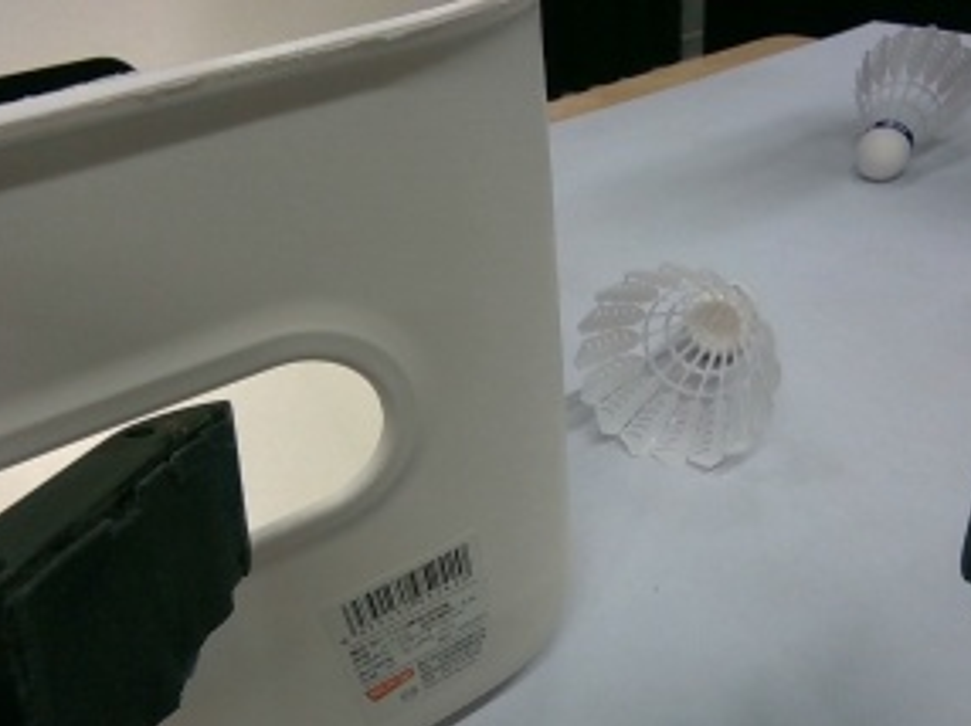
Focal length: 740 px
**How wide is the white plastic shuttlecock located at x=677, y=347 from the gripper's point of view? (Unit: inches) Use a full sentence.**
The width across the white plastic shuttlecock located at x=677, y=347 works out to 2.6 in.

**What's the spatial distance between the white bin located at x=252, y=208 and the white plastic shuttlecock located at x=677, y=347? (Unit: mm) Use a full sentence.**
The white bin located at x=252, y=208 and the white plastic shuttlecock located at x=677, y=347 are 205 mm apart.

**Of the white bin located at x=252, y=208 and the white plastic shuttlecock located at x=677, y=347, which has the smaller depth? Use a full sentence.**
Weighing the white bin located at x=252, y=208 against the white plastic shuttlecock located at x=677, y=347 for camera distance, the nearer is the white bin.

